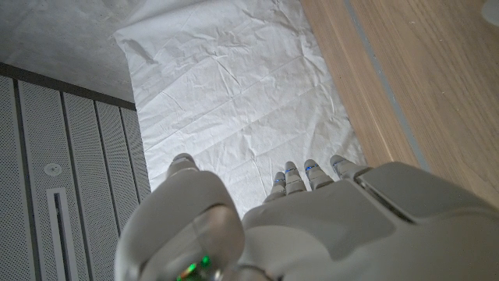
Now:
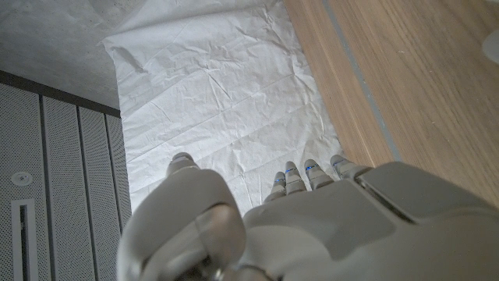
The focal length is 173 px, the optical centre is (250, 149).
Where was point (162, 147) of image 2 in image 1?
[176, 135]
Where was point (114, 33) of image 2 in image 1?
[123, 26]
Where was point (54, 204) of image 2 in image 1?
[82, 192]
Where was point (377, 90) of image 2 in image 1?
[388, 65]
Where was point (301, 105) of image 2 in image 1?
[311, 87]
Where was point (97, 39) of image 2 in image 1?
[108, 33]
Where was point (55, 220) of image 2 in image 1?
[84, 206]
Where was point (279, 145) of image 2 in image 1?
[289, 128]
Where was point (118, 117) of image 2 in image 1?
[132, 109]
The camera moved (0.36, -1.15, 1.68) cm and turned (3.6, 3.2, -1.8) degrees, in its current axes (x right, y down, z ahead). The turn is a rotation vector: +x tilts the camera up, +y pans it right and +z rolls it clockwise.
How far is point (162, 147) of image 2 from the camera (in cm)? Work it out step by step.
In image 1: (176, 135)
Lens distortion: small
Without the rotation = (176, 135) rotated by (-3.6, -3.2, 1.8) degrees = (165, 143)
Disparity in y = 143 - 147 = -4 px, too small to triangulate
Depth by eye ≈ 70.8 cm
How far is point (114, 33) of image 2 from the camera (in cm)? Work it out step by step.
In image 1: (123, 26)
Lens distortion: small, but non-square pixels can throw off triangulation
Depth by eye ≈ 87.9 cm
